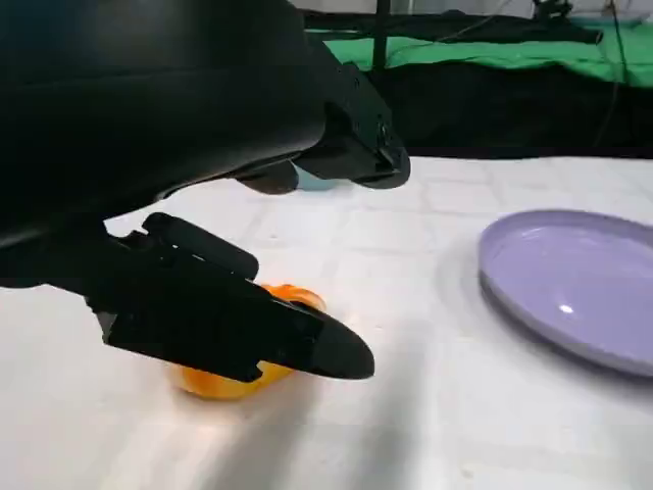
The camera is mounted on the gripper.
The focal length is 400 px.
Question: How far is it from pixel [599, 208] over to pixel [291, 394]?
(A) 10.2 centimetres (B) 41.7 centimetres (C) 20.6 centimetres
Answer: B

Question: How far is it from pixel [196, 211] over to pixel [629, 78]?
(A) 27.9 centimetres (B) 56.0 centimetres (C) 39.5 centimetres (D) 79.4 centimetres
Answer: D

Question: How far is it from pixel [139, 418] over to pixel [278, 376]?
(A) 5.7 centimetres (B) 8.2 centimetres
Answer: B

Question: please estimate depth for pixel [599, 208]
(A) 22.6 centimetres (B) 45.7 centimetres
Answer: B

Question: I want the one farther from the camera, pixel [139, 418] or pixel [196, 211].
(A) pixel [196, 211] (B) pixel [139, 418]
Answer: A

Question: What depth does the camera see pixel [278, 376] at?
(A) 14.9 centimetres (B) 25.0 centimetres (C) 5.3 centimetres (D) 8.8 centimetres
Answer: B

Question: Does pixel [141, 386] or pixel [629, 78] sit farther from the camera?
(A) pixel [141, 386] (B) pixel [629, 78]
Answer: B

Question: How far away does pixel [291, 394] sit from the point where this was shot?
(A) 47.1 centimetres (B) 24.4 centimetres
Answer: B

